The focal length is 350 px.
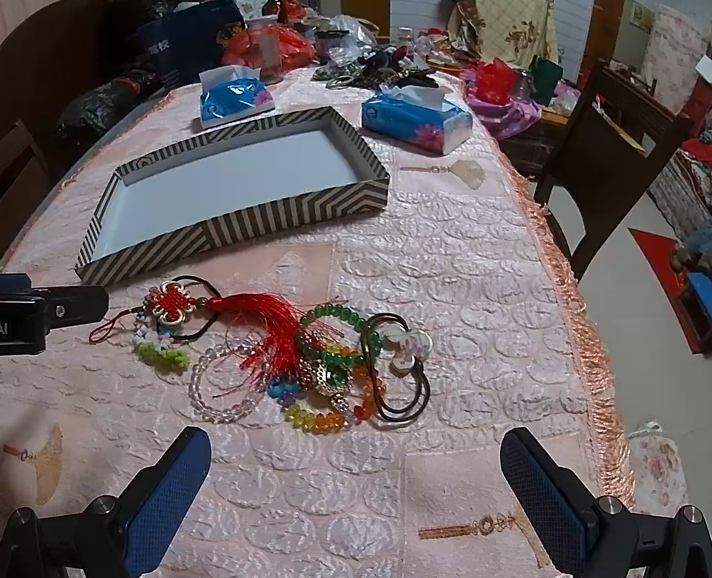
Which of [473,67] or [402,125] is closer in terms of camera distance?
[402,125]

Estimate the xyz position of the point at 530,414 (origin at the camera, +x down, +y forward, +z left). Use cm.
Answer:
(8.4, 20.7, -12.3)

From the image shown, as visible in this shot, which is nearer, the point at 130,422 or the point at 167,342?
the point at 130,422

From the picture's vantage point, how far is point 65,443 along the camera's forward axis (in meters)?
0.186

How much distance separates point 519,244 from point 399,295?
147 mm

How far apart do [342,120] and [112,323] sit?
0.365m

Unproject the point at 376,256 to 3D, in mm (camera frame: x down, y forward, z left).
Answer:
(-28, 302, -18)

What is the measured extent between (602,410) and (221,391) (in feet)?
0.945

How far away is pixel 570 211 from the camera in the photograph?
5.068 feet

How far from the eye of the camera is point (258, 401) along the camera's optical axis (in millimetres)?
218

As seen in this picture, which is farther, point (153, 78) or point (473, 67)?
point (473, 67)

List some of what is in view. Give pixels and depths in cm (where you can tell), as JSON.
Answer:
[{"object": "green-white bead bracelet", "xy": [162, 354]}, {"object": "red knot tassel", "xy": [240, 304], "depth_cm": 26.4}, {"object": "wooden chair", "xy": [610, 159], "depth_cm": 62.1}, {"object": "clear bead bracelet", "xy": [224, 383]}, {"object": "striped shallow box", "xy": [290, 207], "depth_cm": 30.9}]

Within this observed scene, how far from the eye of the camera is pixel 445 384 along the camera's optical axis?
0.738ft

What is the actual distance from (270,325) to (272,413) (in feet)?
0.235

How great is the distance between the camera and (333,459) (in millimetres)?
193

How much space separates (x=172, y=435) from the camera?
199mm

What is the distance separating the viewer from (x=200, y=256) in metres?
0.309

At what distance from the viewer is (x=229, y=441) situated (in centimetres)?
19.9
